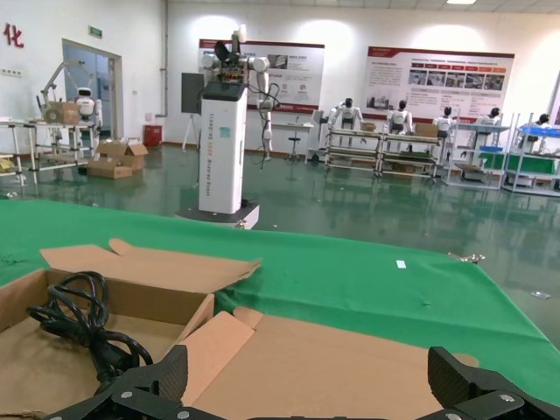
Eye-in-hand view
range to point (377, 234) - 10.8 ft
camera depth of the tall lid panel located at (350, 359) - 1.3 ft
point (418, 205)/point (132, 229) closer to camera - point (132, 229)
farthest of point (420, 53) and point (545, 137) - point (420, 53)
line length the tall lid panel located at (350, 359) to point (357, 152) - 20.5 ft
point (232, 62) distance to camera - 8.3 ft
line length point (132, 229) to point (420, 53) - 22.5 ft
